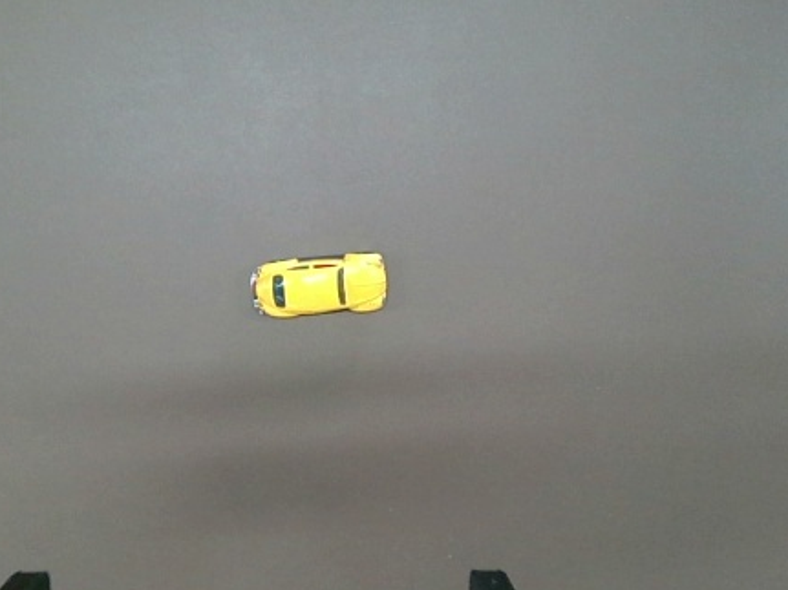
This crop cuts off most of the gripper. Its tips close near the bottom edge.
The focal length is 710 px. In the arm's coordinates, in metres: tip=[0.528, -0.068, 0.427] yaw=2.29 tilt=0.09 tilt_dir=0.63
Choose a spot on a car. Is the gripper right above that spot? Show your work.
Car: at (320, 284)
Going straight down, the gripper lands at: (298, 303)
Gap right in the picture ~ 0.018 m
Gap up in the picture ~ 0.015 m
Picture right, in the arm's axes = (cos(yaw), sin(yaw)) = (cos(2.29), sin(2.29)) = (-0.659, 0.752)
Picture up, in the arm's axes = (-sin(yaw), cos(yaw)) = (-0.752, -0.659)
Move = gap right * picture right + gap up * picture up = 0.018 * (-0.659, 0.752) + 0.015 * (-0.752, -0.659) = (-0.023, 0.004) m
Target = tip + move = (0.528, -0.068) + (-0.023, 0.004) = (0.505, -0.064) m
Distance to move = sqrt((-0.023)**2 + 0.004**2) = 0.023 m
Lined up (within 0.02 m)? 0.023 >= 0.02, so no
